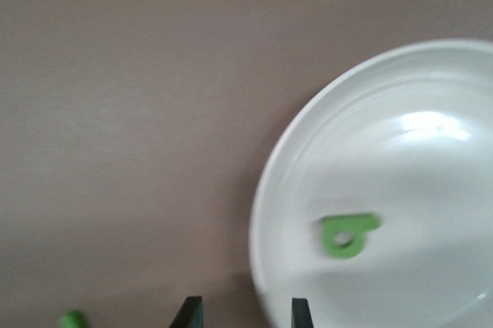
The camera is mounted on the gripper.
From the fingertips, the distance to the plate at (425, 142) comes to 13.4 cm.
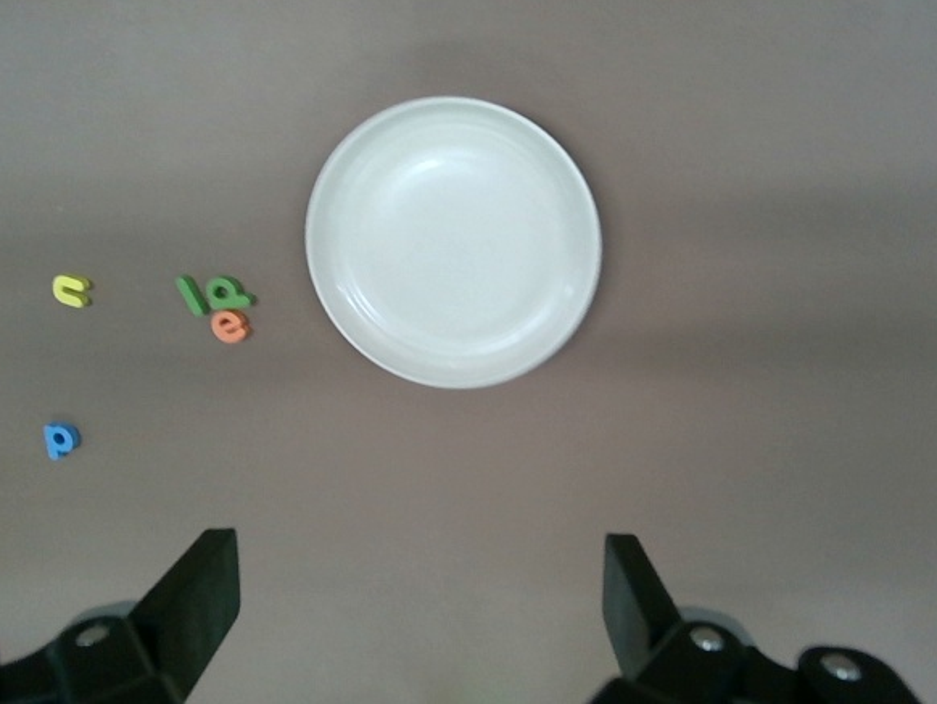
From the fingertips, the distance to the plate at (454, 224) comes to 29.9 cm.
